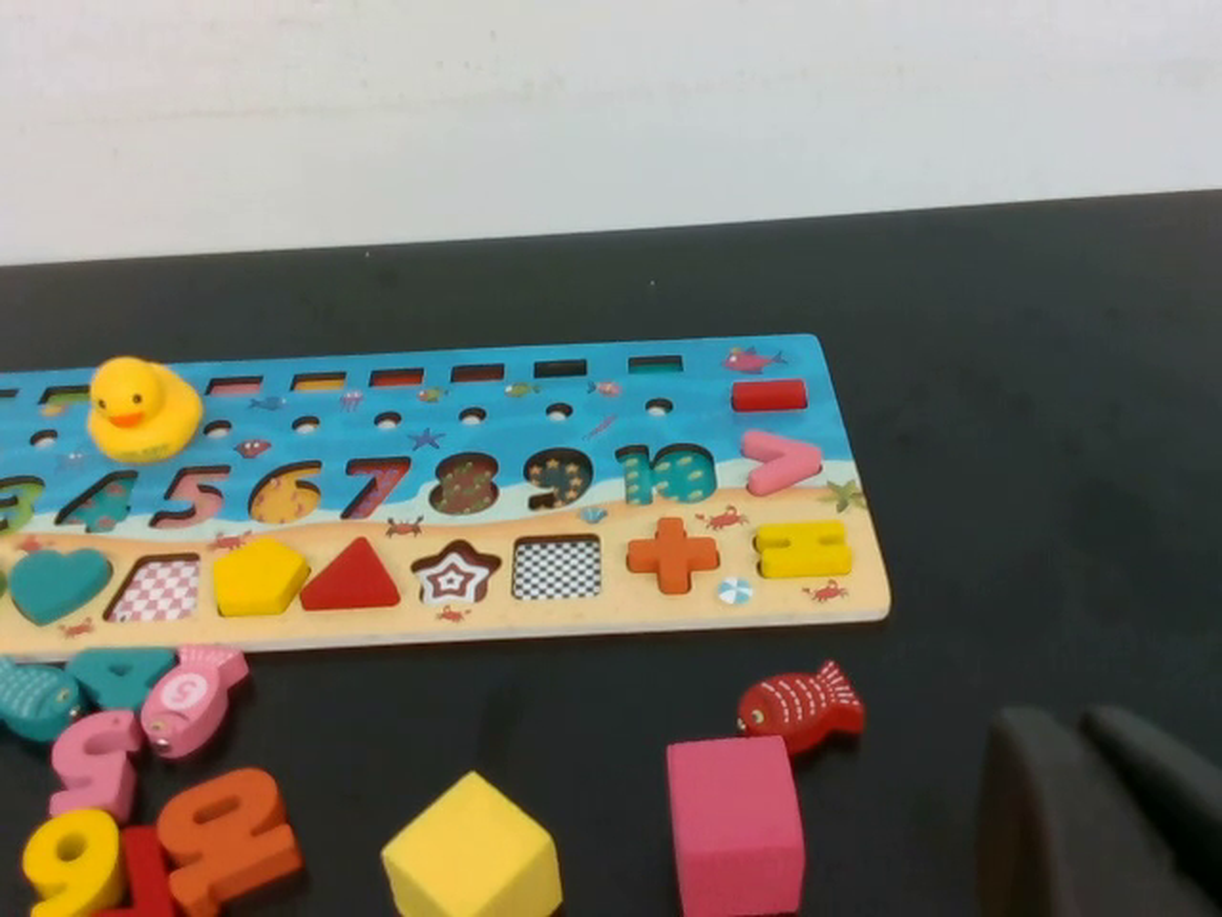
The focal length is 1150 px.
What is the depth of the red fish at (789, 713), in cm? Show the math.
Physical size ≈ 4.1 cm
Endpoints: (742, 730), (854, 692)
Apparent size = sqrt((854 - 742)^2 + (730 - 692)^2) = 118 px
Depth = focal length * physical size / apparent size = 1150 * 4.1 / 118 = 40.0 cm
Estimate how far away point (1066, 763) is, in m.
0.098
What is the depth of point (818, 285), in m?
0.620
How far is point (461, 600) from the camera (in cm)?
44.9
